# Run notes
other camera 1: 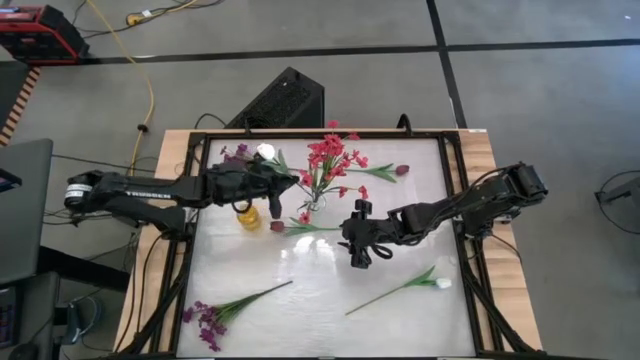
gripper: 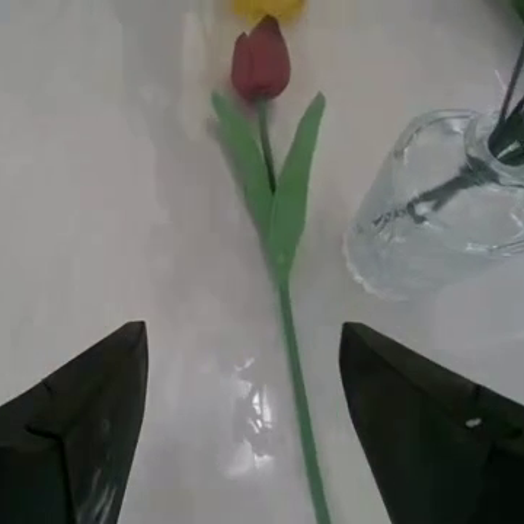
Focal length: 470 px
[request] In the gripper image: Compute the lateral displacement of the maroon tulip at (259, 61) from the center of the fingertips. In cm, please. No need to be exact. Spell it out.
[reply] two centimetres to the right
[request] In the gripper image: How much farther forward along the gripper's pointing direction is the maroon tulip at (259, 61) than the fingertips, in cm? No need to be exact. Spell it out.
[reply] twenty centimetres
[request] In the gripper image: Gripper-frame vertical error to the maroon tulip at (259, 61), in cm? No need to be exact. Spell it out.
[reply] seven centimetres up
